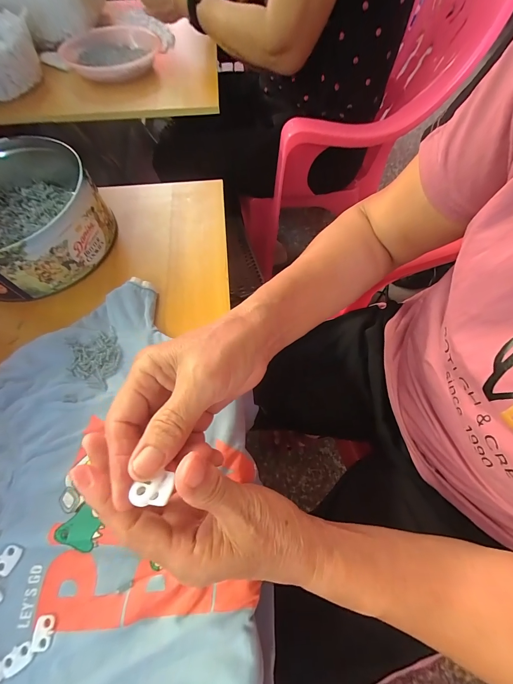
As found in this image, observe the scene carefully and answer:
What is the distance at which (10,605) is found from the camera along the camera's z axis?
210mm

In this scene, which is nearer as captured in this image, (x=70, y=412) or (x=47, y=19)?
(x=70, y=412)

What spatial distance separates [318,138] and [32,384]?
63.2 centimetres

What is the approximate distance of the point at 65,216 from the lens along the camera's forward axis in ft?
0.974

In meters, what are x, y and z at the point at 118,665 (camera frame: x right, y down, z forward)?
(-0.091, 0.213, 0.192)

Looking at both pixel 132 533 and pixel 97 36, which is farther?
pixel 97 36

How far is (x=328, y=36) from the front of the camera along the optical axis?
50.3 centimetres

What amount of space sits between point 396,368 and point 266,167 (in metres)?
0.607

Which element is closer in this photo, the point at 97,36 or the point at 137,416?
the point at 137,416

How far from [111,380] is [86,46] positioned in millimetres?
809

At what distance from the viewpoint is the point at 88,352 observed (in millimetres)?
299

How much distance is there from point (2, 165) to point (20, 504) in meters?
0.425

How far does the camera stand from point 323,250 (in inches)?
11.38

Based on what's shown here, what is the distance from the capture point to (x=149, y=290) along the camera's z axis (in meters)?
0.327

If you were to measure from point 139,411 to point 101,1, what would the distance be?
121.4 centimetres

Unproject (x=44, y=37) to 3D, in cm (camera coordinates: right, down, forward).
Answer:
(-46.4, -66.8, 64.0)

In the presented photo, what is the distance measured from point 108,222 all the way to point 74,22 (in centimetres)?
64.5

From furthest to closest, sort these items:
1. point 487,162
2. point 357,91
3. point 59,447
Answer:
point 357,91 → point 59,447 → point 487,162

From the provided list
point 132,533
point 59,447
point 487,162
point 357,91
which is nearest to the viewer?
point 132,533

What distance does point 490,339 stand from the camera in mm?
208

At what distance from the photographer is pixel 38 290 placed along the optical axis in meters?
0.328

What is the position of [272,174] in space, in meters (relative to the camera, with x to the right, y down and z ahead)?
(0.043, -0.434, 0.753)

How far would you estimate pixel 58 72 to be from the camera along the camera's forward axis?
0.628m
